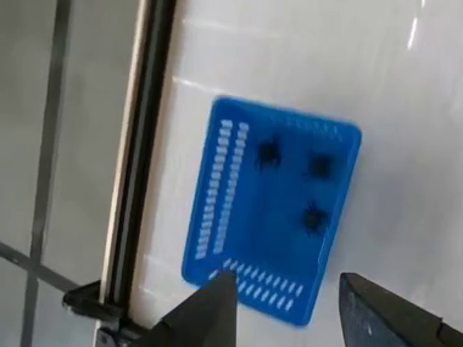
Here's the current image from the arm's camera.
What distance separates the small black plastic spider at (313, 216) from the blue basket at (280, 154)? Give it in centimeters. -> Roughly 6 cm in a straight line.
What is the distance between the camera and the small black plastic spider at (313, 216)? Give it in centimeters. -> Looks like 33 cm.
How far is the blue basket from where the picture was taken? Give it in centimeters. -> Approximately 33 cm.
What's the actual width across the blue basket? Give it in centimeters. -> I'd estimate 11 cm.
